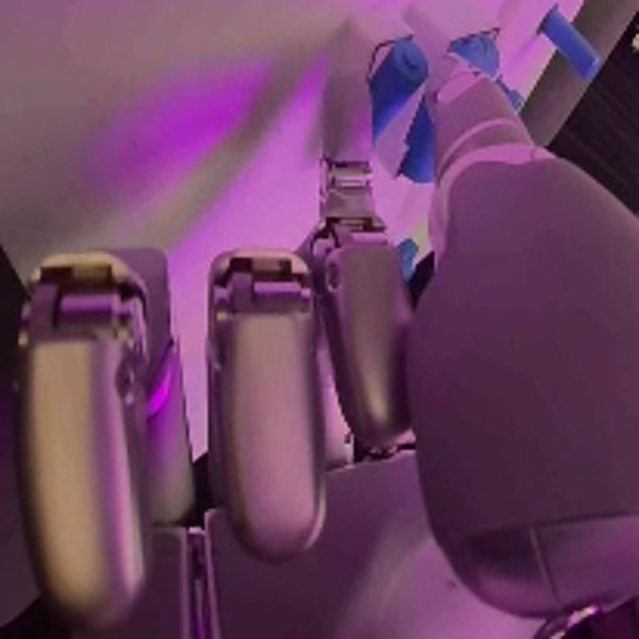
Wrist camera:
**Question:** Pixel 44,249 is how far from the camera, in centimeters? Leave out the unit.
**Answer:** 10.6

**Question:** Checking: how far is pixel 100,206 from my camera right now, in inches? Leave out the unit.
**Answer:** 4.4

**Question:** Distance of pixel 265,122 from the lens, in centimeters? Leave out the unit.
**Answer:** 13.3

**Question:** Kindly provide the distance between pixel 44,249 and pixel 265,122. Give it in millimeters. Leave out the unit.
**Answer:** 75

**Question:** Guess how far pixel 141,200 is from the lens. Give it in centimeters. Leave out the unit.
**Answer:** 12.1

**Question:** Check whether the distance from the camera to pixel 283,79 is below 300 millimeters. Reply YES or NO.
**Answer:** YES

